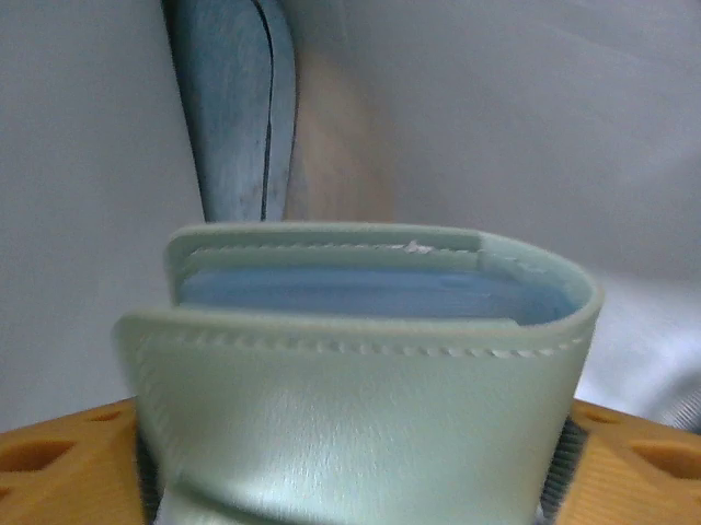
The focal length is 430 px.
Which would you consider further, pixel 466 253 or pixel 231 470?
pixel 466 253

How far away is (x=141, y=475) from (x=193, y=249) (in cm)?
4.7

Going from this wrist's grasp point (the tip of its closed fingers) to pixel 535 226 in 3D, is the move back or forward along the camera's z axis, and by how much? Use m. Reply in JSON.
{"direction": "forward", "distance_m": 0.070}

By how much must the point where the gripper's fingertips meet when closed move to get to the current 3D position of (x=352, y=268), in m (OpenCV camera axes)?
(-0.001, -0.034, 0.001)

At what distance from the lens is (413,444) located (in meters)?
0.06

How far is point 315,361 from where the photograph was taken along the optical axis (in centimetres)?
5.8

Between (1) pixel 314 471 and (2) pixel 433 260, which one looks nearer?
(1) pixel 314 471

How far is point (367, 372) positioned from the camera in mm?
58

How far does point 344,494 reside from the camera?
65 millimetres

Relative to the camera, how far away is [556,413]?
0.07 meters

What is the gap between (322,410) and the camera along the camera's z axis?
0.06 metres

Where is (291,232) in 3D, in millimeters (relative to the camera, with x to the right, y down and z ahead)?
(-13, -6, 94)

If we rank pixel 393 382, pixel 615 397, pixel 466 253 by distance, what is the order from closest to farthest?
pixel 393 382 < pixel 466 253 < pixel 615 397

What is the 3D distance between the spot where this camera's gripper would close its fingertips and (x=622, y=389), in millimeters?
124

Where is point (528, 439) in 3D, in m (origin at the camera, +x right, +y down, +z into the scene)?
(0.028, 0.028, 0.067)

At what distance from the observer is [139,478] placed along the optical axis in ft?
0.26

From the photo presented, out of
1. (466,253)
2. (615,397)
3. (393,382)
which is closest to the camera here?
(393,382)

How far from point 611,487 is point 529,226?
114 millimetres

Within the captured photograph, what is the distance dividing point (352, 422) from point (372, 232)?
0.143 ft

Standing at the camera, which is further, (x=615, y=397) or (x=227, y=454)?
(x=615, y=397)

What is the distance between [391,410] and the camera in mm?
60

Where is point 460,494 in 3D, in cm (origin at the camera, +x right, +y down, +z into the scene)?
(1.7, 3.7, 6.6)

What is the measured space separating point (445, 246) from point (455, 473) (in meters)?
0.05

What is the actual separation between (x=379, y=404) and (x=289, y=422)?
1.3 cm

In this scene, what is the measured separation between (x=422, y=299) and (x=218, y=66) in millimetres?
136

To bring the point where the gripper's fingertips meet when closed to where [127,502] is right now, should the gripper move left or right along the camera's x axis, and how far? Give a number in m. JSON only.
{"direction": "left", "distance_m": 0.041}

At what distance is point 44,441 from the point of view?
0.07 metres
